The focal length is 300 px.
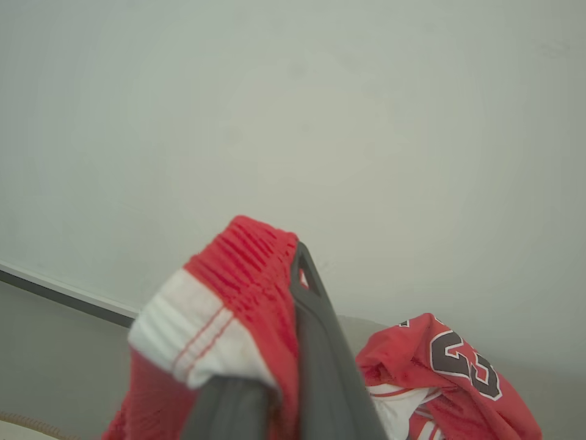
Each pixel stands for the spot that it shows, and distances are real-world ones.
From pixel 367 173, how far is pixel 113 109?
0.528 metres

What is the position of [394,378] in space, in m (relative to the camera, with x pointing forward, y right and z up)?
(0.279, 0.100, -0.157)

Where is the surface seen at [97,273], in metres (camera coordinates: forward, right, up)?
(0.737, -0.492, -0.134)

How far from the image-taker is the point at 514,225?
535mm

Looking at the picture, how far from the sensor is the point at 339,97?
53.8 centimetres

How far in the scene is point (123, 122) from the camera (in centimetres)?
62.4

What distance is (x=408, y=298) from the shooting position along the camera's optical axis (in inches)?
24.16

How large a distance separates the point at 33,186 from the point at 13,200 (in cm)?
8.5

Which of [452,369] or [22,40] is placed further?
[22,40]

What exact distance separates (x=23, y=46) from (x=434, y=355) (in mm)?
921

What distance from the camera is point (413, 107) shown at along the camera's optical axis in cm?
52.0

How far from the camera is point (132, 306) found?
741 mm

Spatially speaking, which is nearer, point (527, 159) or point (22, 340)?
point (527, 159)

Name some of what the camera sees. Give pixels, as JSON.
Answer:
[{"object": "waistband", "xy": [229, 294]}]

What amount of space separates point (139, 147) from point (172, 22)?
0.791 feet

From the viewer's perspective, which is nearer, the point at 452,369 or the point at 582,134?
the point at 452,369

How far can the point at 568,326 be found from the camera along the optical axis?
1.839ft

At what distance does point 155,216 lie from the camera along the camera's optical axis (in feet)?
2.189
